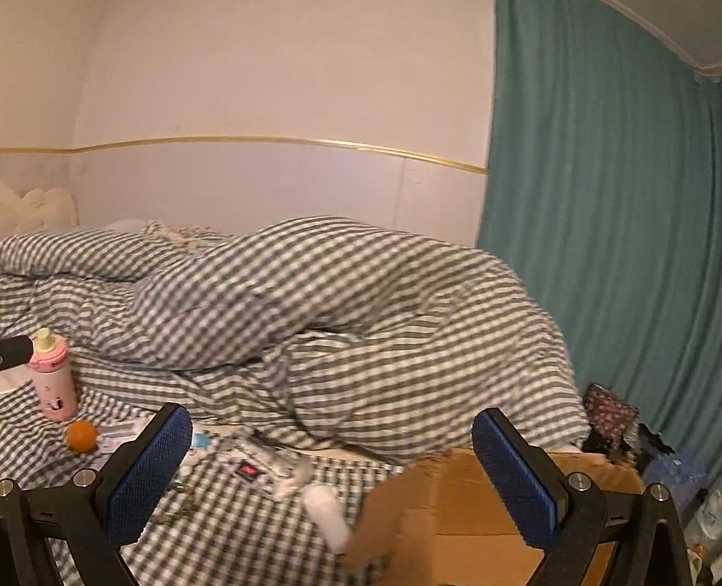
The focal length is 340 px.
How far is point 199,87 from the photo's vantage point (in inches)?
45.82

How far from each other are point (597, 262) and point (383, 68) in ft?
4.301

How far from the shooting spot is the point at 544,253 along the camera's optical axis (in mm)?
1351

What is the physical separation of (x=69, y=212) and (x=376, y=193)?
1574 millimetres

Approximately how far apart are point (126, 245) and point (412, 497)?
68.5 centimetres

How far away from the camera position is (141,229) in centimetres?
95.9

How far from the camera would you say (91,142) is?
1216mm

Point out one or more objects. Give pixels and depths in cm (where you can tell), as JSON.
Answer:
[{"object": "white roll", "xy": [328, 511], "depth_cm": 34.3}, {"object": "pink bottle", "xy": [53, 383], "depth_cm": 36.7}, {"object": "cardboard box", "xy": [465, 500], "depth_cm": 32.0}, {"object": "teal curtain", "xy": [635, 243]}]

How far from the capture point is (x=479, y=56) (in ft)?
3.600

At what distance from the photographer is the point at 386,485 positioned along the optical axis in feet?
1.061

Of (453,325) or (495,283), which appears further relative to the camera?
(495,283)

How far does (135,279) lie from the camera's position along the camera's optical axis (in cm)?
58.7

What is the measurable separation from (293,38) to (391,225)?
91.6cm

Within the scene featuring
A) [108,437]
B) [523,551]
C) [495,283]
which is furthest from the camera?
[495,283]

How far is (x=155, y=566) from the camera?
0.223m

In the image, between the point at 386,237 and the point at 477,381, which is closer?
the point at 477,381

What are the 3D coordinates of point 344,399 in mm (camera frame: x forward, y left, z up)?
(450, 21, -147)

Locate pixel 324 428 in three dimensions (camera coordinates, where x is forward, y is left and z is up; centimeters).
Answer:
(45.7, 5.1, -19.4)
